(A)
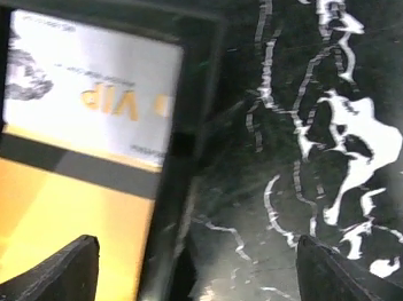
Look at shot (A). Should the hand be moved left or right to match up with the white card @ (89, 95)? left
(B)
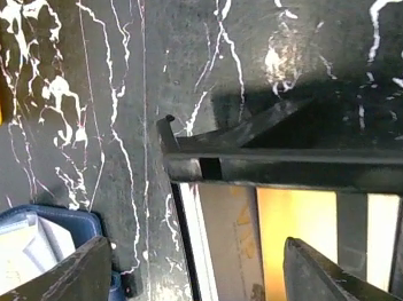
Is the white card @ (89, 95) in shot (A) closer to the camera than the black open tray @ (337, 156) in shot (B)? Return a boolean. false
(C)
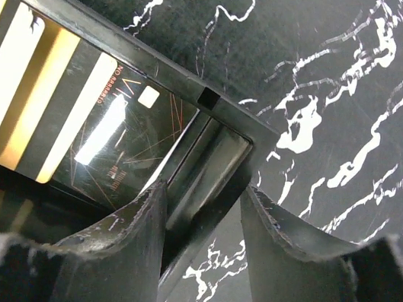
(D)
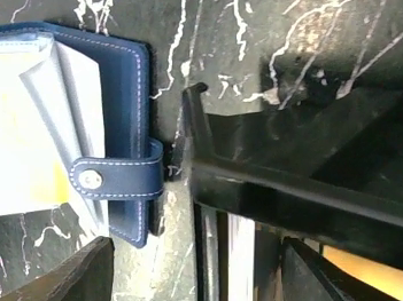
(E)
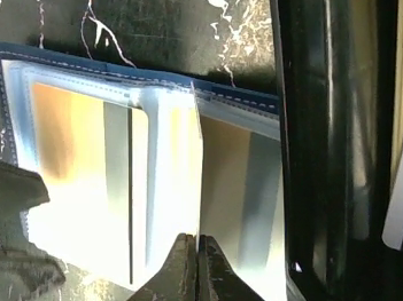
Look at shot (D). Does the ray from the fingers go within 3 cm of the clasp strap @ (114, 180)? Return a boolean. false
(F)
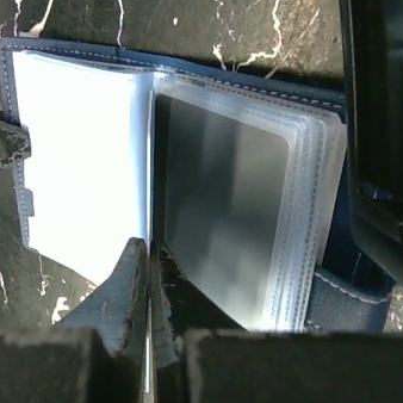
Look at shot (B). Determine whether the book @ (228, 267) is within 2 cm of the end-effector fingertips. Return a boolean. false
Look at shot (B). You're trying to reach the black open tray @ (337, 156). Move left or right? right
